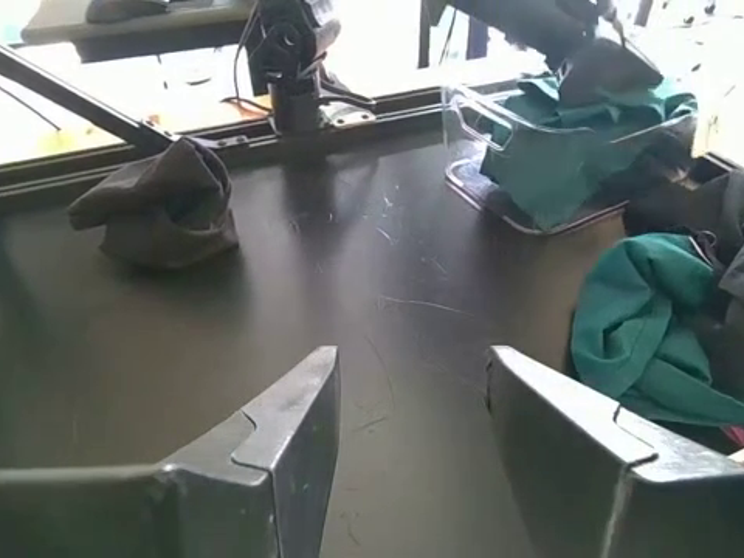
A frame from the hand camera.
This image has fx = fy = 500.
Is the claim 'the black towel at (157,203) is not on the right side of the photo' correct?
Yes

To drag the teal towel at (639,358) toward the middle of the image, which side of it do you hold, right or left?
Left

